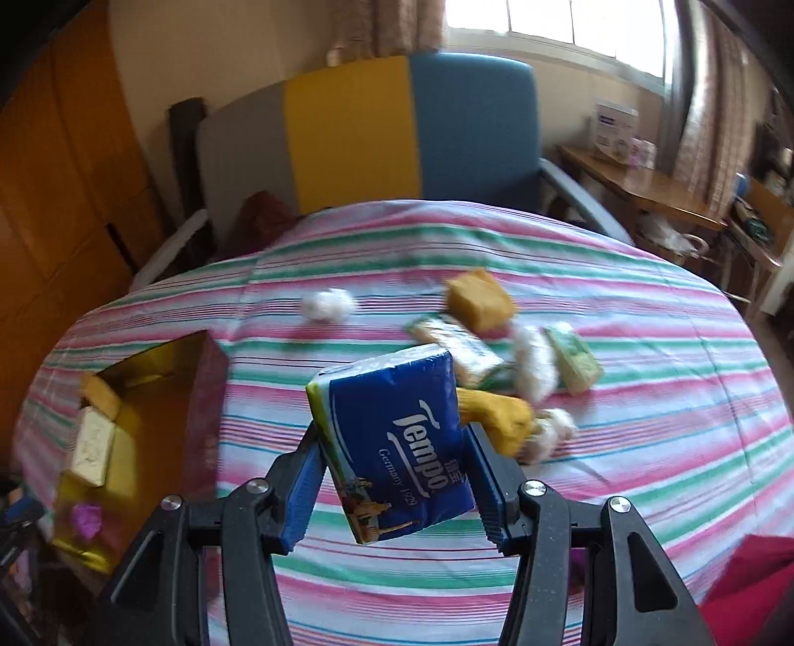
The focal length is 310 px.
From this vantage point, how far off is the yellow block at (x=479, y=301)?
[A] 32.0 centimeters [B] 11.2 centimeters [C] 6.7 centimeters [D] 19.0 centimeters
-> A
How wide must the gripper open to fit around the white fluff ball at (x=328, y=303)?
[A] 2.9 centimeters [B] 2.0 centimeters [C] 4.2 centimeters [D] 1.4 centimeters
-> C
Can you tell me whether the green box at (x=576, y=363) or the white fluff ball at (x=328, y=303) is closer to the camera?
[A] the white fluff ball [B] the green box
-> B
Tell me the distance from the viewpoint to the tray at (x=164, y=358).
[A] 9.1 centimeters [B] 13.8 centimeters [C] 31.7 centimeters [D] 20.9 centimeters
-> C
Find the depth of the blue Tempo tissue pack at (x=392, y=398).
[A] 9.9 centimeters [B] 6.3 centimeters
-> A
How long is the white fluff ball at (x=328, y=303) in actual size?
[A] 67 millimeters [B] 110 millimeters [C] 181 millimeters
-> A
